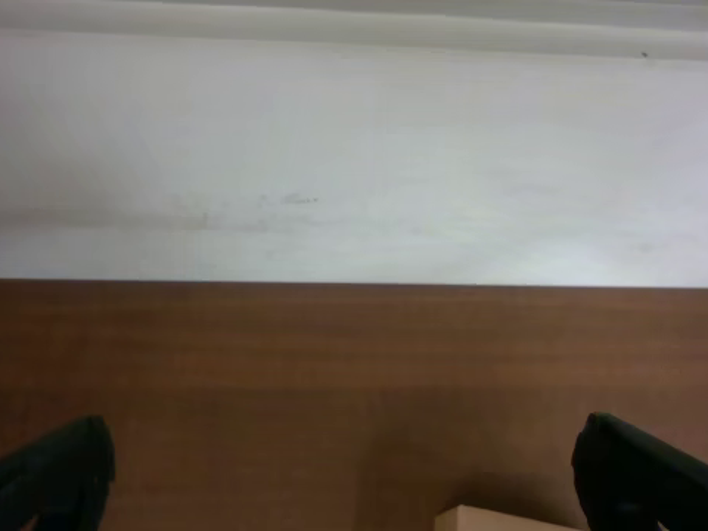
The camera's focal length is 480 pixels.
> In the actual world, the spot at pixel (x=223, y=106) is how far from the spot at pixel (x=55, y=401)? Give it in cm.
It's about 40.6 cm.
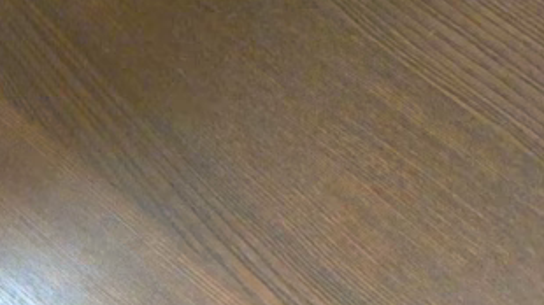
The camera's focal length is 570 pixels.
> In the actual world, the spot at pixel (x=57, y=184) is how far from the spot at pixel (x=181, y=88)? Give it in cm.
It's about 10.8 cm.
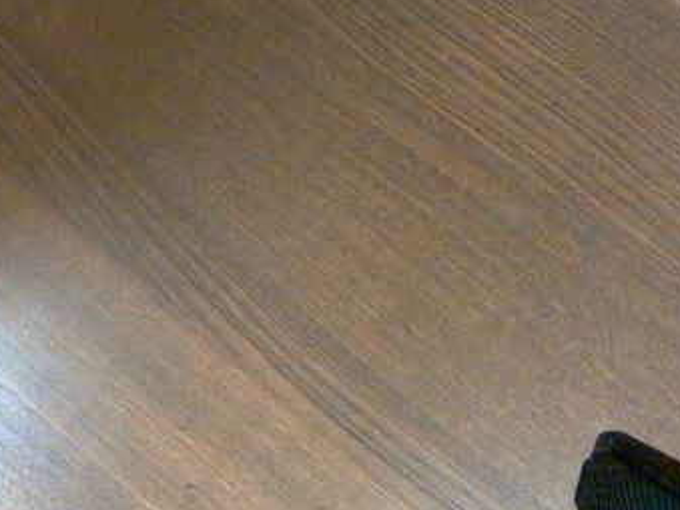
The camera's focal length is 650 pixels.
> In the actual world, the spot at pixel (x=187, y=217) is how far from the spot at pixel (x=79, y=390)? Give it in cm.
It's about 12.0 cm.
